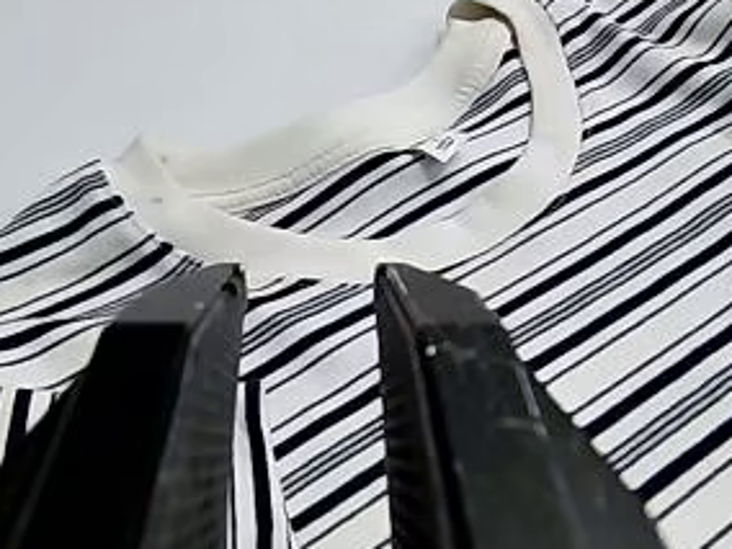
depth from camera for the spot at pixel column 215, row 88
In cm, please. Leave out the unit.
27.8

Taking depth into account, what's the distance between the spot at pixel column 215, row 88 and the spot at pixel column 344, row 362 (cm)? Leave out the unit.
13.0

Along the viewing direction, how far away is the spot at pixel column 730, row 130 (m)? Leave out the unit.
0.257

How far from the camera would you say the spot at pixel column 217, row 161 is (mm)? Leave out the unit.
237

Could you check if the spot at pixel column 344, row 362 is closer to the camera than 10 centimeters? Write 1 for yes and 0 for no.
0

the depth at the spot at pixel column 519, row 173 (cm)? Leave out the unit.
24.0

